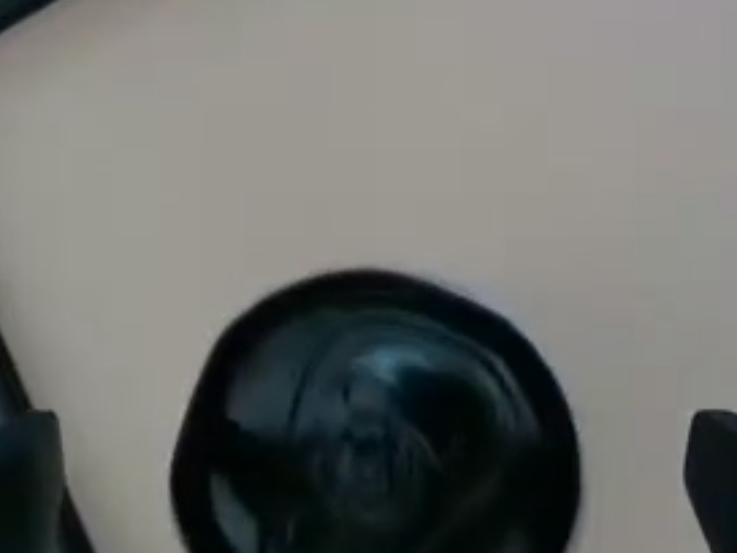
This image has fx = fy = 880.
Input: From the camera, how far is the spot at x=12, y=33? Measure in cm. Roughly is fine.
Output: The camera is 28 cm from the spot at x=12, y=33.
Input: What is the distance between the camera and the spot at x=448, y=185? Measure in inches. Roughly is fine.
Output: The spot at x=448, y=185 sits about 10 in away.
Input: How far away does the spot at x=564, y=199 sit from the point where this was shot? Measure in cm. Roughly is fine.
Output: The camera is 25 cm from the spot at x=564, y=199.
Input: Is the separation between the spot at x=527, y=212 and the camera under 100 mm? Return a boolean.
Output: False
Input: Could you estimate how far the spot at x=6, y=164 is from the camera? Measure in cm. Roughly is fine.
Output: The spot at x=6, y=164 sits about 27 cm away.
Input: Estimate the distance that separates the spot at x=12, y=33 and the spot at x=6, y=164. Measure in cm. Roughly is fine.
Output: Best guess: 4 cm.
